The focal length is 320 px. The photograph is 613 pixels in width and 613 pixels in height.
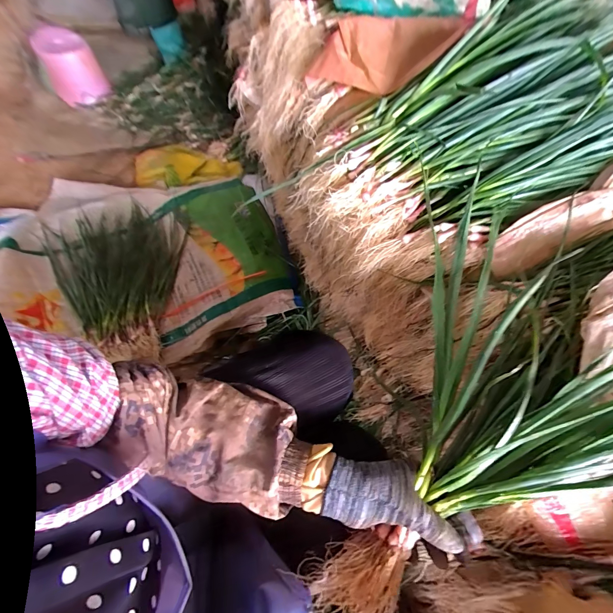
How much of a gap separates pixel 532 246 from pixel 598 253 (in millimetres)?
80

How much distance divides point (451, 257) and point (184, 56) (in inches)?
62.17

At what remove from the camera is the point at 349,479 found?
32.2cm

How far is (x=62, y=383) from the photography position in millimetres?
238

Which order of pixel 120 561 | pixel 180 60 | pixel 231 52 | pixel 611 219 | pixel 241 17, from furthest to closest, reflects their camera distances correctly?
pixel 180 60
pixel 231 52
pixel 241 17
pixel 611 219
pixel 120 561

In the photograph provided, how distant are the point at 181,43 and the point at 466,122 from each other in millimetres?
1542

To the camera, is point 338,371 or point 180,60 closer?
point 338,371

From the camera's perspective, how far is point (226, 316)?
0.855 meters

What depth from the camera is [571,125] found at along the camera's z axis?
17.96 inches

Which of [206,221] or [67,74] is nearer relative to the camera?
[206,221]

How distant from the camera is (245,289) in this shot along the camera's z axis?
0.895m

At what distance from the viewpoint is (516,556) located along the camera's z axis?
38.2 centimetres

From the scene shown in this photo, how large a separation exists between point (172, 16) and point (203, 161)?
0.727 m

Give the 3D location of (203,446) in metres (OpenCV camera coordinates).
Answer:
(-0.105, 0.143, 0.331)

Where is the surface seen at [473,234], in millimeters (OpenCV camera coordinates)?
(243, -105, 471)

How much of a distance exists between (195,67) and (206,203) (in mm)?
837

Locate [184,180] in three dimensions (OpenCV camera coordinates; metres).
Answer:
(-0.445, -0.458, 1.180)

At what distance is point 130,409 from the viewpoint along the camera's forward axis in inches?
11.90

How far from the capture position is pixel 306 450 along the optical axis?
346mm

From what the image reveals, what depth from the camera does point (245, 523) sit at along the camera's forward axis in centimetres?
37.1

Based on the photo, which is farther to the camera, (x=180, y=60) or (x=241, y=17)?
(x=180, y=60)

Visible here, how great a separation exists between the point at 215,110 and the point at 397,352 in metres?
1.336

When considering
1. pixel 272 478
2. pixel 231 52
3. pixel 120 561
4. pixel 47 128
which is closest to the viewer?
pixel 120 561
